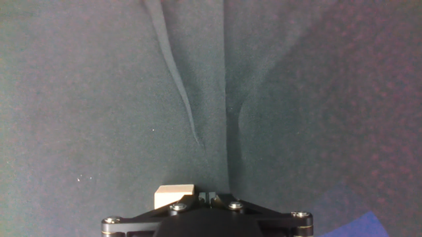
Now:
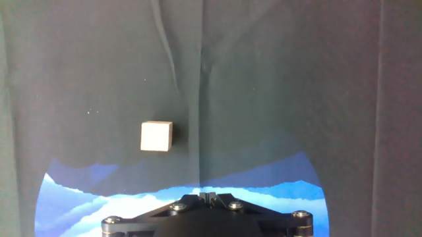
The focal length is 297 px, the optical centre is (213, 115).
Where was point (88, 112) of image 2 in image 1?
[78, 180]
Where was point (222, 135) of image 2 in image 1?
[261, 196]
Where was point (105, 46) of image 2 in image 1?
[99, 90]
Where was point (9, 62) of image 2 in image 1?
out of view
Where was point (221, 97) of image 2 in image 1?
[256, 145]
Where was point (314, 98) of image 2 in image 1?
[377, 138]
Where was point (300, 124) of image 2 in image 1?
[363, 174]
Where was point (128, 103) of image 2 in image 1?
[133, 162]
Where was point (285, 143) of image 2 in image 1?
[346, 201]
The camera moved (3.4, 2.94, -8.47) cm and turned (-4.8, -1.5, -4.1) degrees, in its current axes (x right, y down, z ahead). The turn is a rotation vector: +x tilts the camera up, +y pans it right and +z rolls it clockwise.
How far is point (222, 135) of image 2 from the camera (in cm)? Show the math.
In image 1: (261, 196)
Lens distortion: small
With the camera's turn undone = (261, 196) rotated by (4.8, 1.5, 4.1) degrees = (263, 174)
Parallax in x = 263 - 222 = 41 px
Pixels from centre = 263 - 213 = 50 px
Depth = (focal length * move right - pixels from centre * move ahead) / parallax = (297 * 3.4 - 50 * (-8.47)) / 41 = (1009.8 - (-423.5)) / 41 = 1433.3 / 41 = 35.0 cm
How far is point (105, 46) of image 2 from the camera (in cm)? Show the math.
In image 1: (99, 90)
Lens distortion: small
With the camera's turn undone = (99, 90) rotated by (4.8, 1.5, 4.1) degrees = (110, 57)
Parallax in y = 57 - 46 = 11 px
Pixels from centre = 57 - 115 = -58 px
Depth = (focal length * move down - pixels from centre * move ahead) / parallax = (297 * 2.94 - (-58) * (-8.47)) / 11 = (873.18 - 491.26) / 11 = 381.92 / 11 = 34.7 cm
